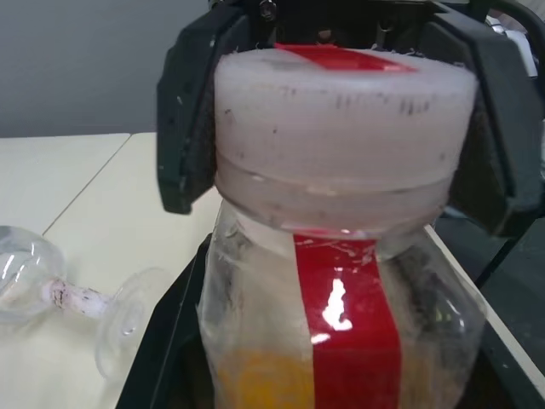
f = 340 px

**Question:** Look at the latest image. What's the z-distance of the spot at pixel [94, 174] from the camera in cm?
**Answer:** 46.6 cm

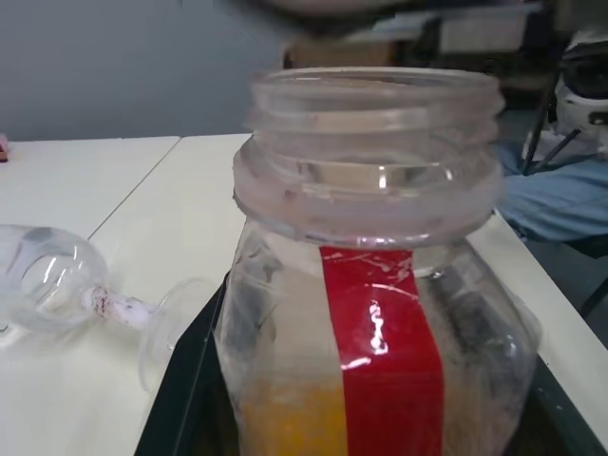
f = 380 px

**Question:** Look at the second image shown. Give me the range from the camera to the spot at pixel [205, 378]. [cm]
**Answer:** 6.2 cm

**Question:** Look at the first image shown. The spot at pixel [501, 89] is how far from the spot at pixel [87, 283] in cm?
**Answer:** 30.2 cm

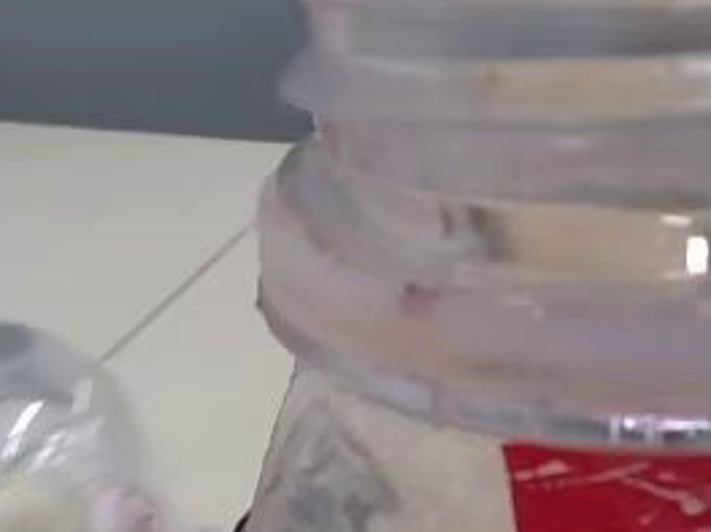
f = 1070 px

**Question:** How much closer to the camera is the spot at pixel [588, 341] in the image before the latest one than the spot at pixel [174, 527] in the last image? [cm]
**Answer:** 7.2 cm

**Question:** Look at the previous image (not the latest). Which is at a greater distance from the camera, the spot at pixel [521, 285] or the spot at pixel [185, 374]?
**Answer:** the spot at pixel [521, 285]

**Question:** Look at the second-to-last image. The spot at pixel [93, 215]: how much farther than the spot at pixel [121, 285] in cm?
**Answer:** 11.5 cm

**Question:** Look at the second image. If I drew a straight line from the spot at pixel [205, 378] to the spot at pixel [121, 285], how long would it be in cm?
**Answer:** 26.1 cm

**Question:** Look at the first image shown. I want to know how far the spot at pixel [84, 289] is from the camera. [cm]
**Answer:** 25.3 cm

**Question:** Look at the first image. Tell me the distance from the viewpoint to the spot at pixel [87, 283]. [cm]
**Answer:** 27.5 cm

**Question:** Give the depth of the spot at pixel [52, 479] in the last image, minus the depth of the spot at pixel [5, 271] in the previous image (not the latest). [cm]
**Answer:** 6.4 cm

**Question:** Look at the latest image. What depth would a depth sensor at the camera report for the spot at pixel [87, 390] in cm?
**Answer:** 32.0 cm

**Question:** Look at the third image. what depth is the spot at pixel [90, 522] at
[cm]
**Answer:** 30.1 cm

